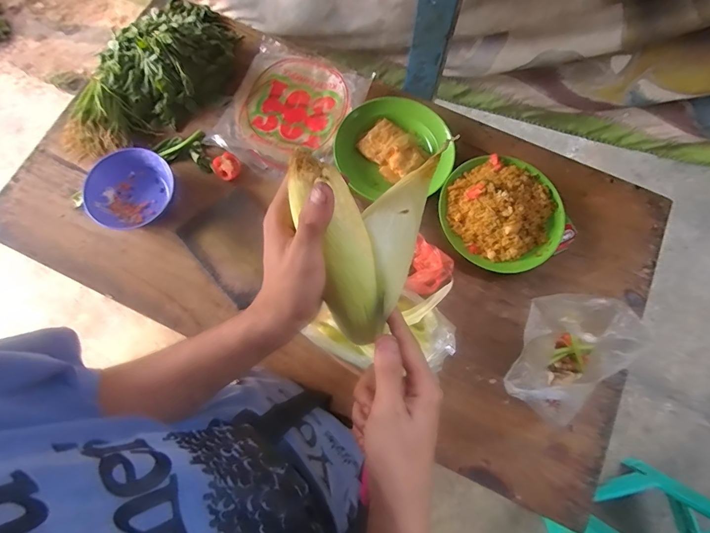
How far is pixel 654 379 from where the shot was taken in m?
1.614

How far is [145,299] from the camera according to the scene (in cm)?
66.6

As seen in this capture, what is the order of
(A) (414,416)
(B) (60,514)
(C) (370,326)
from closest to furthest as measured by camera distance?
(B) (60,514), (A) (414,416), (C) (370,326)

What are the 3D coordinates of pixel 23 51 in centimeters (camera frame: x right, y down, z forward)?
(-157.8, -102.4, 188.4)

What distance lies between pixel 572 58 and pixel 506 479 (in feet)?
2.564

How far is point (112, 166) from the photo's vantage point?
0.690m

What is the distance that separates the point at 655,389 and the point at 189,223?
1.855 meters

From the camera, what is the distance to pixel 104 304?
1517 millimetres

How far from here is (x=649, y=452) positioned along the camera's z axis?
153.5 cm

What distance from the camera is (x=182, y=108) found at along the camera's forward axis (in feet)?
2.475

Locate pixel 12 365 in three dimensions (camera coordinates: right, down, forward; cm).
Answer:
(-23.4, 6.8, 27.1)

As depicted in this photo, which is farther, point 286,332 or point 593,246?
point 593,246

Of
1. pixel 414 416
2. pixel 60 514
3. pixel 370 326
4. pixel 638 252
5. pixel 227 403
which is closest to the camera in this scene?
pixel 60 514

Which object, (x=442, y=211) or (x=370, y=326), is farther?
(x=442, y=211)

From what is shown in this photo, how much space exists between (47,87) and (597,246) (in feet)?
7.457

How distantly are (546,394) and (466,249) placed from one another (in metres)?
0.296

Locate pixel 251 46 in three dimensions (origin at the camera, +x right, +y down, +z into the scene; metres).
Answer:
(-0.223, -0.474, 0.855)

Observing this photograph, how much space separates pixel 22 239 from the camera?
2.301ft

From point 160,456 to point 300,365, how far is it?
1.363 ft

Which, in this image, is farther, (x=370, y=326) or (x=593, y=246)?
(x=593, y=246)

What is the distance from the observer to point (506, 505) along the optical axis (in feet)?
4.547

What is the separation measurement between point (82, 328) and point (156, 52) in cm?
120.0

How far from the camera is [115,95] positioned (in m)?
0.729
